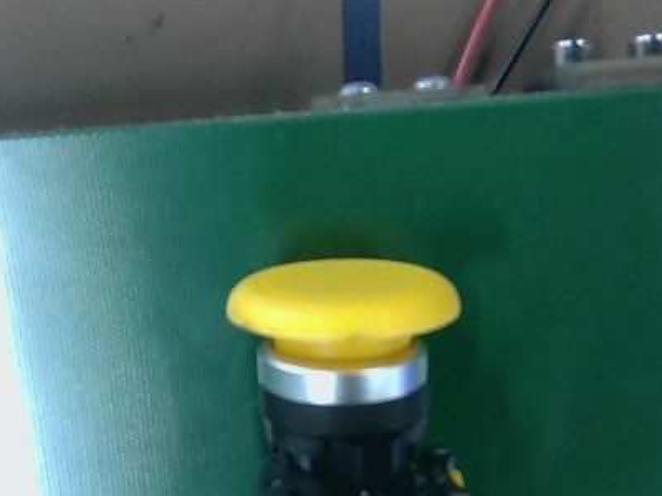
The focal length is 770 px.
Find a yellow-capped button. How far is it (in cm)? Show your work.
Position in the image: (330, 313)
Edge pixels: (231, 320), (458, 304)
Apparent size = sqrt((458 - 231)^2 + (320 - 304)^2) = 228 px
True size: about 4.0 cm
Depth = focal length * true size / apparent size = 770 * 4.0 / 228 = 13.5 cm
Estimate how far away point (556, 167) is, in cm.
14.3
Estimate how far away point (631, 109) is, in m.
0.140
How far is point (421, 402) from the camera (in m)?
0.135
